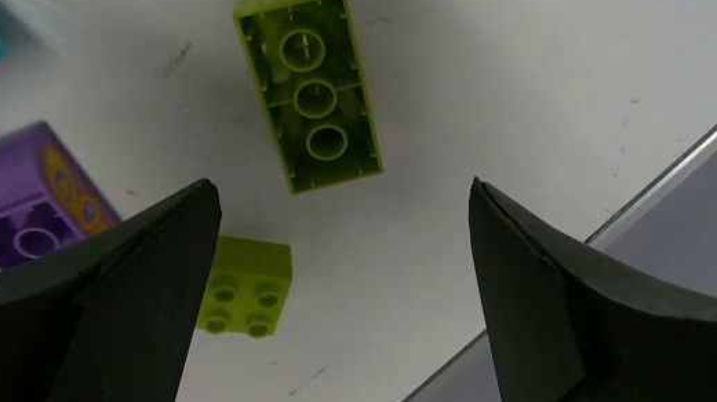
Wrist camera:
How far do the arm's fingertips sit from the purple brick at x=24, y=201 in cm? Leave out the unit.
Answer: 9.9
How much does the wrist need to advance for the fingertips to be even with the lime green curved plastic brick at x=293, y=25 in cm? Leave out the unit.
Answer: 3.8
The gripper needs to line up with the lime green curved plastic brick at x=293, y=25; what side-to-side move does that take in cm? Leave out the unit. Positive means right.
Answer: -1.5
